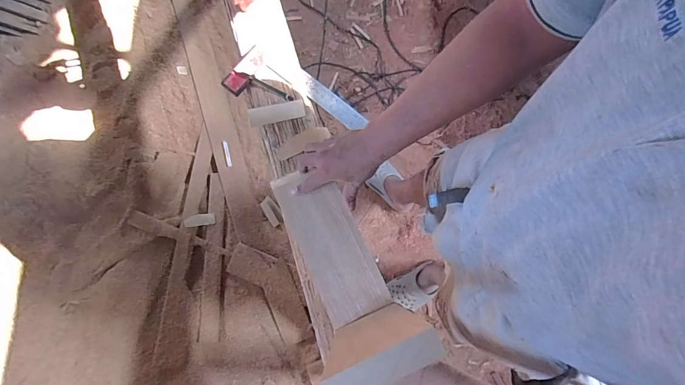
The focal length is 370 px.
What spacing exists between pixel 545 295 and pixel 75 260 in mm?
1556

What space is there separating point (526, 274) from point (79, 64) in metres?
1.969

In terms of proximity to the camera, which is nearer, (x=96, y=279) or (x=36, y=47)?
(x=96, y=279)

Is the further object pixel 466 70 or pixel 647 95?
pixel 466 70

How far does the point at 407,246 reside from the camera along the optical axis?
141.7cm

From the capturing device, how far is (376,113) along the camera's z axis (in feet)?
5.181

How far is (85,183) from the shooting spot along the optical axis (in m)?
1.418

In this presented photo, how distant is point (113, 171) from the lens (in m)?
1.425

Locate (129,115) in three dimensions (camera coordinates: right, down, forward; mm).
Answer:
(-874, -314, 1506)

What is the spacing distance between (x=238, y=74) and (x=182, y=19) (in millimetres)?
1263

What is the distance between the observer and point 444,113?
470 mm

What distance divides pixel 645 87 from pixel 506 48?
199mm

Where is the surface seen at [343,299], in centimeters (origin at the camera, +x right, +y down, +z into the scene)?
(0.2, 17.7, 61.3)

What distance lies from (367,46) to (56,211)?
1439 millimetres

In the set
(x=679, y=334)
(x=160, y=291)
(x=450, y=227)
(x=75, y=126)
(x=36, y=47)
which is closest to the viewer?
(x=679, y=334)

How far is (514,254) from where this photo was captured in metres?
0.350

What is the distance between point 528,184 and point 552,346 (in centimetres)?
19.3

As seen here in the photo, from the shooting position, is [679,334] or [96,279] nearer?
[679,334]

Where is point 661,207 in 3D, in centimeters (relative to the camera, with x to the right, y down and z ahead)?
(19.0, 0.9, 21.9)

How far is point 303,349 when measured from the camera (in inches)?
50.90

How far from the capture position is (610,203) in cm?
25.0

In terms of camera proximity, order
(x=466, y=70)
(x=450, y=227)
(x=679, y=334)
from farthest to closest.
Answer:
(x=450, y=227) → (x=466, y=70) → (x=679, y=334)

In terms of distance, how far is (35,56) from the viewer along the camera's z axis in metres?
1.679
